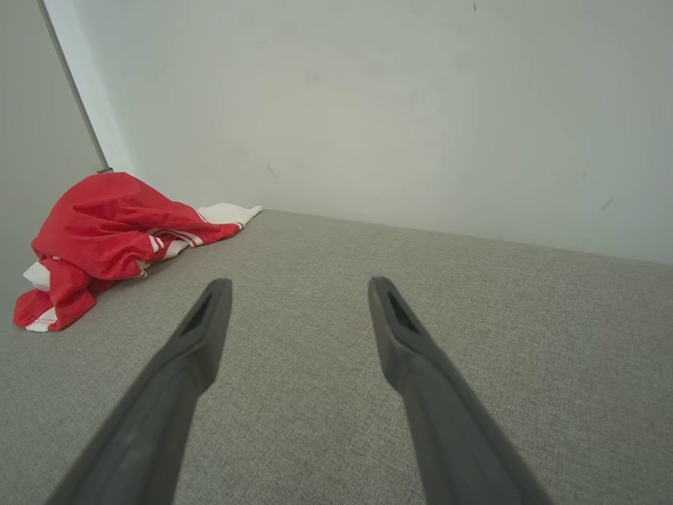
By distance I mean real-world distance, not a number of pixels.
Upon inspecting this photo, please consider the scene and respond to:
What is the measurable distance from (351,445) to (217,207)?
0.458 m

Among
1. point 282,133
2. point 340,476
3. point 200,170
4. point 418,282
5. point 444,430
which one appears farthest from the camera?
point 200,170

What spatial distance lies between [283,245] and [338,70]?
317mm

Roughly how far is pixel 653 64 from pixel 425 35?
0.821 ft

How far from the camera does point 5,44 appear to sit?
68.5cm

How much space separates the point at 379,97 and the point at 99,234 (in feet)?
1.396

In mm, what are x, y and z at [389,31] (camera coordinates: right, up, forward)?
(74, 307, 480)

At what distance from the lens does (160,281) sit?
371 millimetres

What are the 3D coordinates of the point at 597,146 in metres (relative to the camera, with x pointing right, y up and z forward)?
(0.309, 0.125, 0.422)

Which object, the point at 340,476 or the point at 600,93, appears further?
the point at 600,93

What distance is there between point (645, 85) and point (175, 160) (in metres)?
0.893

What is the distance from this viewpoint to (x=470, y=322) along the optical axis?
0.255 meters

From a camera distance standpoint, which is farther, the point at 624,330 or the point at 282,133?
the point at 282,133

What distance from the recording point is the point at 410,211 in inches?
23.23

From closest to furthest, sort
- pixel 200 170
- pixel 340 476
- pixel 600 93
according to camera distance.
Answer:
pixel 340 476 → pixel 600 93 → pixel 200 170

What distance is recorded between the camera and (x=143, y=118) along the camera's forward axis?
0.858 meters

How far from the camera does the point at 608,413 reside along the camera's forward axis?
0.183 m

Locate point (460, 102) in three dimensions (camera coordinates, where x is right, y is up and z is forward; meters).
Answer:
(0.168, 0.202, 0.475)

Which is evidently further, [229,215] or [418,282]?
[229,215]

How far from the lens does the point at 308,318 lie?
0.916 feet

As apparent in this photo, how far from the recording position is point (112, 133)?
937 millimetres

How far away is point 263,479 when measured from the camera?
7.04 inches

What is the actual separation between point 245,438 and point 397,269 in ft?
0.641
